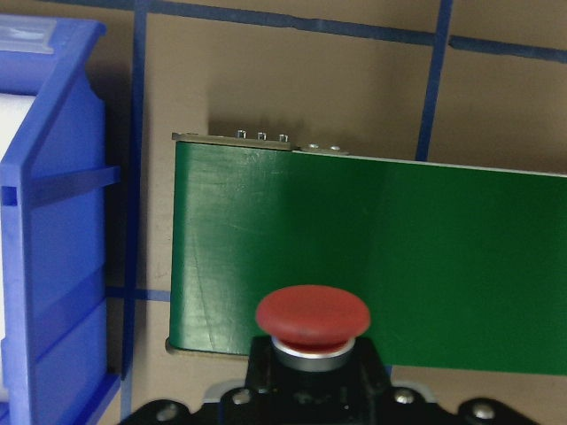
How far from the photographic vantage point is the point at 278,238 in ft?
0.95

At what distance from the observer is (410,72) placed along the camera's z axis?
1.095ft

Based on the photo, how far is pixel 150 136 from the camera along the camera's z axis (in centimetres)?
34.1

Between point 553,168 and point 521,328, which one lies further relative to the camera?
point 553,168

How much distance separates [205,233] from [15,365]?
13.2cm

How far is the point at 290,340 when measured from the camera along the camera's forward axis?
14.0 centimetres

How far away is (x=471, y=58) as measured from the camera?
333 mm

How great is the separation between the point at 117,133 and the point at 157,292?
14.2 cm

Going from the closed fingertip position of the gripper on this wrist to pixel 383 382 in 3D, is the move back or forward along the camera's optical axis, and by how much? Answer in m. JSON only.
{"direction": "back", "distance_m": 0.038}

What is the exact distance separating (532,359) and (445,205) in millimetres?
140

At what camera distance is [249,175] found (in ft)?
0.92

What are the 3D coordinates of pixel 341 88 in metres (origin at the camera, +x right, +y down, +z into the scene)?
(0.045, -0.103, 0.336)

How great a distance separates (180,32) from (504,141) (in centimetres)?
28.1

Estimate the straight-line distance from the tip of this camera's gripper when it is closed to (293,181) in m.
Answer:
0.15

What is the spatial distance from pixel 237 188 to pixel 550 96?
271 mm

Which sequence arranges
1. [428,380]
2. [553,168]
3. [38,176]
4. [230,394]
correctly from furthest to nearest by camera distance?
[428,380], [553,168], [38,176], [230,394]

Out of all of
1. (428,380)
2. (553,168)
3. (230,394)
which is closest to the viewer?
(230,394)

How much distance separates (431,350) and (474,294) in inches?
2.05

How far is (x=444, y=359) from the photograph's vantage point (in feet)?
1.01

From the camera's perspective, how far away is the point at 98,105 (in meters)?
0.32

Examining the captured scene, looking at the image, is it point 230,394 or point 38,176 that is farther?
point 38,176

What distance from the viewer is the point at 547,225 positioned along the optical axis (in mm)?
293

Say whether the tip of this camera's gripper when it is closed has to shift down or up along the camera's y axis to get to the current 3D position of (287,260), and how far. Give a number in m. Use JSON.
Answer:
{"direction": "up", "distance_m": 0.024}

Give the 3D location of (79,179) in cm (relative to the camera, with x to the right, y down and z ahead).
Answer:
(-13.7, -2.3, 27.3)

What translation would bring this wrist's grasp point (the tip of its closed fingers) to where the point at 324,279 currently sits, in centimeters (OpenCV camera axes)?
(1.6, -1.0, 13.6)

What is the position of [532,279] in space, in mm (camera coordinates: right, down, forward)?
(181, 48, 300)

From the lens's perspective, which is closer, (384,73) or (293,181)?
(293,181)
